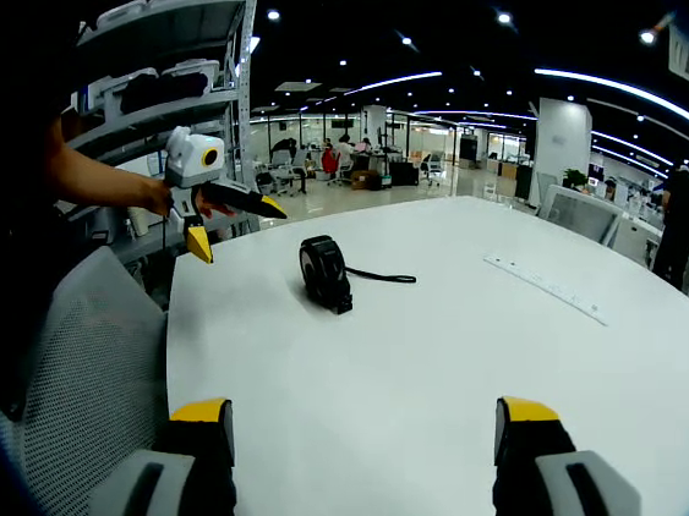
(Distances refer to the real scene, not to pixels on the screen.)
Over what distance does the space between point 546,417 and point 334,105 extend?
6687mm

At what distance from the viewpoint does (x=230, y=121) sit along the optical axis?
1.292 m

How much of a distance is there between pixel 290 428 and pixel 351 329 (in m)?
0.149

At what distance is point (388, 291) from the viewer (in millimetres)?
387

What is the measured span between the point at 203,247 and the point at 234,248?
32.2cm

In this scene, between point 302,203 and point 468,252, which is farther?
point 302,203

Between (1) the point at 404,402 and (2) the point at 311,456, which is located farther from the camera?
(1) the point at 404,402

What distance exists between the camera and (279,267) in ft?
1.564

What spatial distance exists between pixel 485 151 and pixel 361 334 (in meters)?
6.367

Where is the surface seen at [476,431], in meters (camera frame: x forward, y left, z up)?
(0.171, -0.116, -0.154)

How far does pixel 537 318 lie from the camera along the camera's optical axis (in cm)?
29.9

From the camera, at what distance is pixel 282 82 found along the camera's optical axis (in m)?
4.455

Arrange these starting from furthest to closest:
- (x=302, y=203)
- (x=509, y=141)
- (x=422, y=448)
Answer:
(x=509, y=141) > (x=302, y=203) > (x=422, y=448)

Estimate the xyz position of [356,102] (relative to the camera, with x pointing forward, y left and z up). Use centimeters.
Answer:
(557.0, -21.9, 387.1)

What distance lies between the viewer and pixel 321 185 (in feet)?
17.204

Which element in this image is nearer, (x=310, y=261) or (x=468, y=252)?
(x=310, y=261)

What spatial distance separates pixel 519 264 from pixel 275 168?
5098 millimetres

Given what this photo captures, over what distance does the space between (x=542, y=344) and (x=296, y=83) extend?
5.905m

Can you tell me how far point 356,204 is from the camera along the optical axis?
12.324 ft

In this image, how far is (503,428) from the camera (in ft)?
0.237

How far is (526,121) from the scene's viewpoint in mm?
4168

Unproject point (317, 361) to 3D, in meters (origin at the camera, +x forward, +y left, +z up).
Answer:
(0.267, 0.031, -0.112)

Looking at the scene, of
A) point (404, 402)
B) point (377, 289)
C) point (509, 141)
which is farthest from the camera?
point (509, 141)
